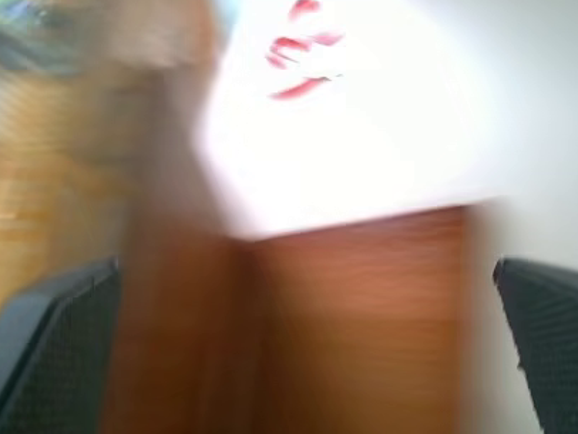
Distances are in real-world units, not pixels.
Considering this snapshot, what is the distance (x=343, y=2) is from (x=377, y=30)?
50mm

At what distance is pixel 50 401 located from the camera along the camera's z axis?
6.8 centimetres

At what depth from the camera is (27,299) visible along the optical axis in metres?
0.07

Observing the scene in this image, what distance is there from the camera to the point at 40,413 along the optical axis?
0.07 meters

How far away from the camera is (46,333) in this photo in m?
0.07

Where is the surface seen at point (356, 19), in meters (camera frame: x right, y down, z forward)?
(0.045, -0.132, 0.380)

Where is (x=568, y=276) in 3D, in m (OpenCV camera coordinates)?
(0.043, 0.009, 0.089)

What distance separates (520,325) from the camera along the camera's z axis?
100 mm

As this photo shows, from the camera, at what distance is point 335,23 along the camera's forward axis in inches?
15.44

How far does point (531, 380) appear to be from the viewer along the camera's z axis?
96mm

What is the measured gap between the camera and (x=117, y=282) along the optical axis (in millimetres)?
95

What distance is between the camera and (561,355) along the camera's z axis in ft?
0.28

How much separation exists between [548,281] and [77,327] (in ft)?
0.23

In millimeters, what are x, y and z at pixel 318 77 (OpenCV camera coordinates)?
(19, -93, 381)

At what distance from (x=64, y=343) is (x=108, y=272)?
0.02 metres

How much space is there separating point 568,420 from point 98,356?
0.07 metres
